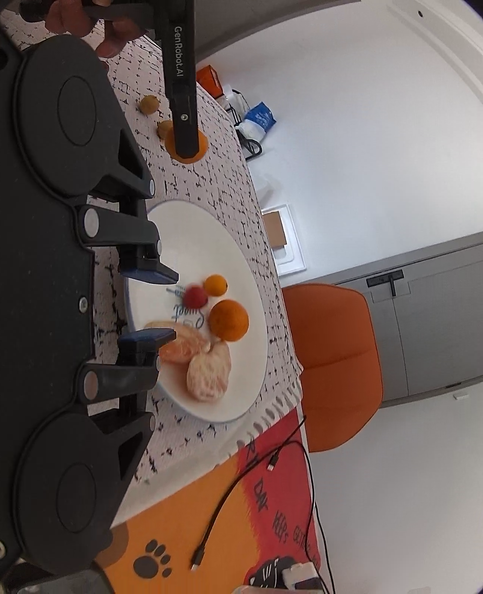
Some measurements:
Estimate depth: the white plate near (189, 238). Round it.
28 cm
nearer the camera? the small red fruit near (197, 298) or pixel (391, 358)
the small red fruit near (197, 298)
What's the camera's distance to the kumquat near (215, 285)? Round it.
29 cm
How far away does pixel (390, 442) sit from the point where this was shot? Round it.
103 cm
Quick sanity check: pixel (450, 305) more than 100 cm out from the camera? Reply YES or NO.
YES
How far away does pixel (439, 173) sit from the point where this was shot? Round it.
129 cm
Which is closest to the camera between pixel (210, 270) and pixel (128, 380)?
pixel (128, 380)
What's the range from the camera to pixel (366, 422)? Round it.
70 cm
